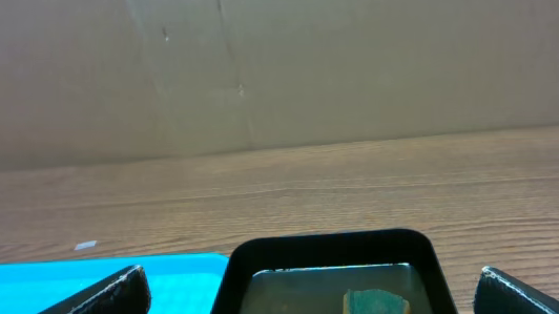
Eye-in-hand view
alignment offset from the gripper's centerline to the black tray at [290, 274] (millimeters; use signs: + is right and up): -21, -179
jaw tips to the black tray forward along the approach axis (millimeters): 194
